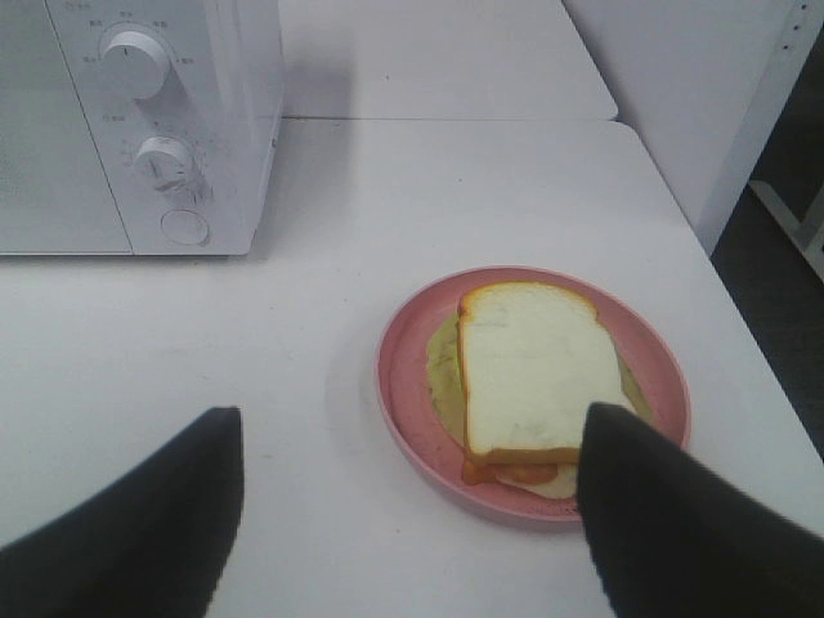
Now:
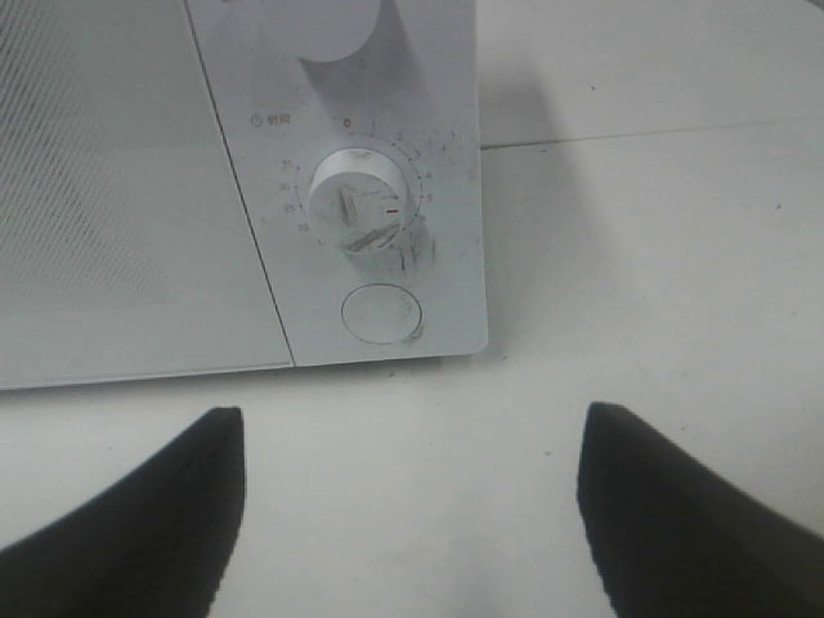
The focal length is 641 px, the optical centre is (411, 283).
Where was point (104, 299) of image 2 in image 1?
[14, 205]
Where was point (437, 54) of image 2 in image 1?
[202, 96]
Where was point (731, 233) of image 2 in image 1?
[426, 195]
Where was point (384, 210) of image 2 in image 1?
[176, 171]
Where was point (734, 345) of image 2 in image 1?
[393, 260]
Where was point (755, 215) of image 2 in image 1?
[445, 185]
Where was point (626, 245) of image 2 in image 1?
[362, 197]
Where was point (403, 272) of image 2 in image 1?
[195, 204]
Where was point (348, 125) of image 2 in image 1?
[157, 124]
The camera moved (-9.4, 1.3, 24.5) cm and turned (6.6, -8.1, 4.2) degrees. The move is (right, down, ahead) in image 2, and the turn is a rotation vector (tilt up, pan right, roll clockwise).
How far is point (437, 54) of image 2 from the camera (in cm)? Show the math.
Match in image 1: (202, 96)
Lens distortion: small
With the camera's turn undone = (202, 96) rotated by (-6.6, 8.1, -4.2) degrees = (293, 191)
Disparity in x = 293 − 437 = -144 px
Pixels from centre = 293 − 411 = -118 px
Depth = (focal length × move right − pixels from centre × move ahead) ÷ disparity = (641 × (-9.4) − (-118) × 24.5) ÷ (-144) = (-6025.4 − (-2891)) ÷ (-144) = -3134.4 ÷ (-144) = 21.8 cm
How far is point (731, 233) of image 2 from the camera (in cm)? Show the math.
Match in image 1: (426, 195)
Lens distortion: small
With the camera's turn undone = (426, 195) rotated by (-6.6, 8.1, -4.2) degrees = (513, 265)
Disparity in x = 513 − 731 = -218 px
Pixels from centre = 513 − 411 = 102 px
Depth = (focal length × move right − pixels from centre × move ahead) ÷ disparity = (641 × (-9.4) − 102 × 24.5) ÷ (-218) = (-6025.4 − 2499) ÷ (-218) = -8524.4 ÷ (-218) = 39.1 cm
